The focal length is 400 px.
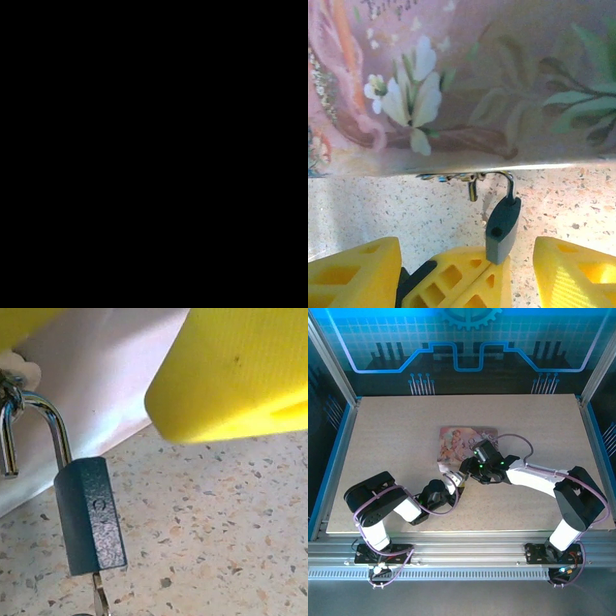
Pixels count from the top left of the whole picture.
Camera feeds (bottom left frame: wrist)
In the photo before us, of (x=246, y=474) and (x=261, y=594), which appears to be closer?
(x=261, y=594)

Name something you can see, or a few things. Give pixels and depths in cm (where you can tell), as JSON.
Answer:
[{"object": "padlock", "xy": [92, 516], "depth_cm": 8.4}, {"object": "key", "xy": [101, 606]}]

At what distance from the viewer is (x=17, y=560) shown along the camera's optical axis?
0.417ft

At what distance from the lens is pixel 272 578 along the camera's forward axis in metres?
0.14

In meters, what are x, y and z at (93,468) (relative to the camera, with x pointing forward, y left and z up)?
(0.089, 0.014, -0.002)

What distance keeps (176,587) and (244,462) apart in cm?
6.5

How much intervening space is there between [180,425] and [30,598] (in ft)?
0.24

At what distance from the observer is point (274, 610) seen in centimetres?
12.8

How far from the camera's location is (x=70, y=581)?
0.410 ft

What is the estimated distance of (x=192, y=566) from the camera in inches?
5.31

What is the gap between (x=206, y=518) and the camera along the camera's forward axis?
0.15 m

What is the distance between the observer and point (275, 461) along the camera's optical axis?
0.17m

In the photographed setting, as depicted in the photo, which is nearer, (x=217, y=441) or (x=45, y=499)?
(x=45, y=499)

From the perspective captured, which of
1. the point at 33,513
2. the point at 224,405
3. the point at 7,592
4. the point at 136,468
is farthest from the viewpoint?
the point at 136,468

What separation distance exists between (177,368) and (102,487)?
3.0cm

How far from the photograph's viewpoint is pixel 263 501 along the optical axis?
6.23 inches

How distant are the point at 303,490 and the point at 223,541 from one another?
0.04 meters

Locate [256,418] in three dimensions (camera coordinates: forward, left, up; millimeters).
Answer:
(79, -19, 8)
